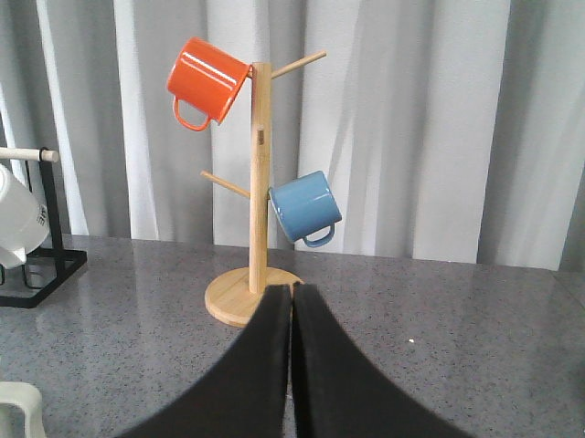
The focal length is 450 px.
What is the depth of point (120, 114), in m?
0.680
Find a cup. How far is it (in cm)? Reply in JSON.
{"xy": [303, 203], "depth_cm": 49.8}
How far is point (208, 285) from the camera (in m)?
0.591
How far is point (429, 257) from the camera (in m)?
0.687
